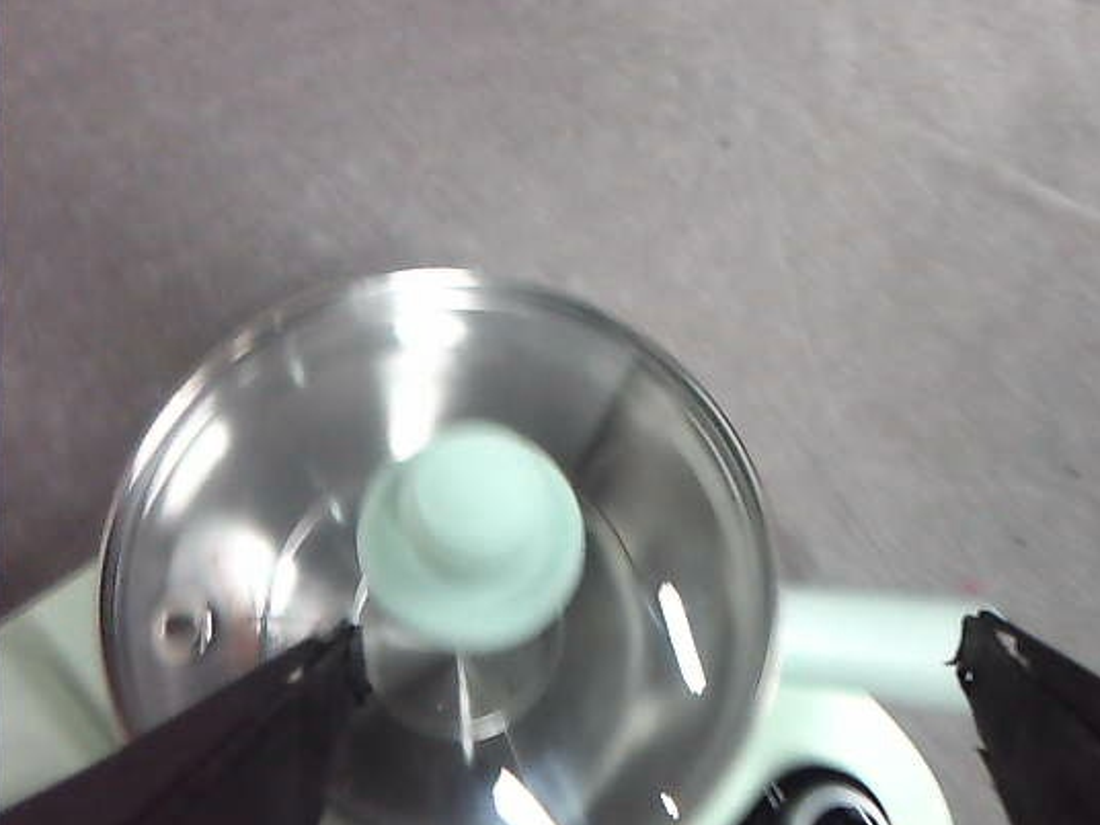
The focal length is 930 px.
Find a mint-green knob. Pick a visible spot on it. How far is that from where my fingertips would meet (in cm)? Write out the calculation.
Where the fingertips would meet: at (671, 645), depth ~ 12.3 cm
Mint-green knob: at (468, 528), depth ~ 18.8 cm
Forward = object depth - fingertip depth = 18.8 - 12.3 = 6.5 cm
Right of the fingertips ~ -4.0 cm
Down from the fingertips ~ -0.8 cm
Total distance = sqrt(forward**2 + right**2 + down**2) = sqrt(6.5**2 + (-4.0)**2 + (-0.8)**2) = 7.7 cm
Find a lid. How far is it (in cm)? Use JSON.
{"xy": [450, 460], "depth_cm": 19.2}
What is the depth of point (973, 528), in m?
0.43
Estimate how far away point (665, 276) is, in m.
0.46
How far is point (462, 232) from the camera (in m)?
0.44
